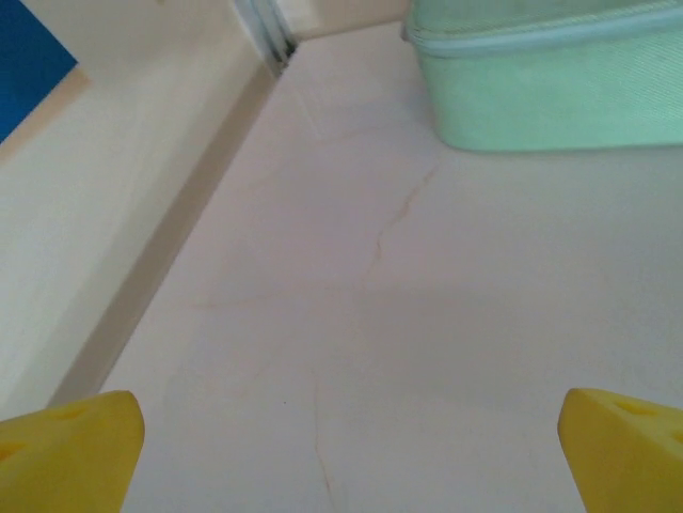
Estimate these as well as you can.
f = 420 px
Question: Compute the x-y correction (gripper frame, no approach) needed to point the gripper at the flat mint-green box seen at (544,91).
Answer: 4.4 inches right / 2.1 inches up

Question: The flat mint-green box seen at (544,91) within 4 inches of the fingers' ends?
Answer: no

